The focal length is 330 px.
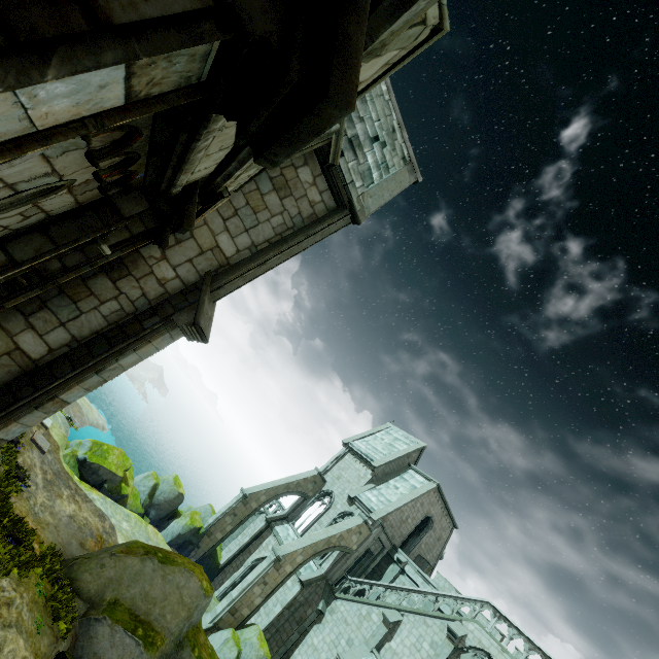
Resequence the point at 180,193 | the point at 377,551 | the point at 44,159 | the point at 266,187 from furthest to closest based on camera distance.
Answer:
the point at 377,551
the point at 266,187
the point at 180,193
the point at 44,159

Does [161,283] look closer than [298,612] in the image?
Yes

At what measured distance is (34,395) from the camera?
6.60 meters

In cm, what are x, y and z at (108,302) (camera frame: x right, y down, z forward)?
(-493, -61, 735)

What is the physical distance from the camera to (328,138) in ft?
29.8

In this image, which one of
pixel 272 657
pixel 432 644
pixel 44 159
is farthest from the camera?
pixel 272 657

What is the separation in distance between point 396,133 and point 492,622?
25249 millimetres

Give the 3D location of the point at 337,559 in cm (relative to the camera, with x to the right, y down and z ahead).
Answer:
(56, 1669, 2389)

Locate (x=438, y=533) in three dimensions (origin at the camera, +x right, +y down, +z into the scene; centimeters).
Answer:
(981, 1845, 2975)

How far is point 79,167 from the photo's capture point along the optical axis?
2.53 meters

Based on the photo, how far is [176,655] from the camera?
1314cm

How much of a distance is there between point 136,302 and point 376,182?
8.35 metres

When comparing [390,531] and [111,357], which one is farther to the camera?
[390,531]

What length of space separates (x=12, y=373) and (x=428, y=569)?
105ft

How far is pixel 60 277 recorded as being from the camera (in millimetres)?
6555

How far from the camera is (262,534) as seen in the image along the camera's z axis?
1101 inches

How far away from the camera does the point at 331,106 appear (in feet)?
3.78

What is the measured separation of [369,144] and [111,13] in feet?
38.5

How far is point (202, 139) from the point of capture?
2.32 m

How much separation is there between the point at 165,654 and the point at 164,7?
18.9 metres

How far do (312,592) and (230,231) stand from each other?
25351 millimetres

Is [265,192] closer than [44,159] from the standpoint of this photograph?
No

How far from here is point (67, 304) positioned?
698 centimetres
